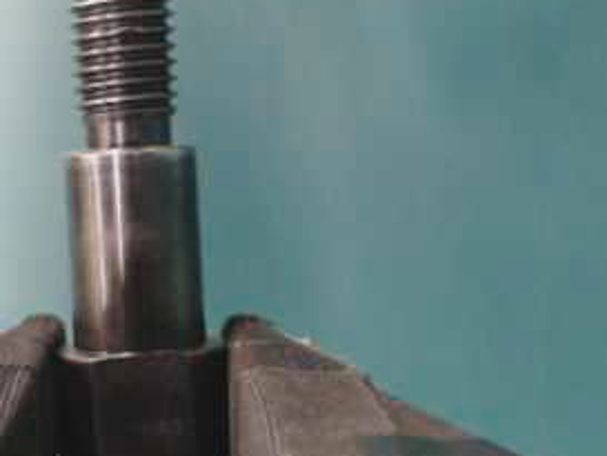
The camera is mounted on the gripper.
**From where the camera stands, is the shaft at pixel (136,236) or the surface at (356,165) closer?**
The shaft at pixel (136,236) is in front.

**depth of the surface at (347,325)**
Its depth is about 22.0 cm.

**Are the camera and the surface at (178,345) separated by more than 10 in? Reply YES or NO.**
NO.

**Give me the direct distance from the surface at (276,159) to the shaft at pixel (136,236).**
They're about 7.7 cm apart.

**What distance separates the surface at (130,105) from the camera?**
It's about 15.6 cm away.

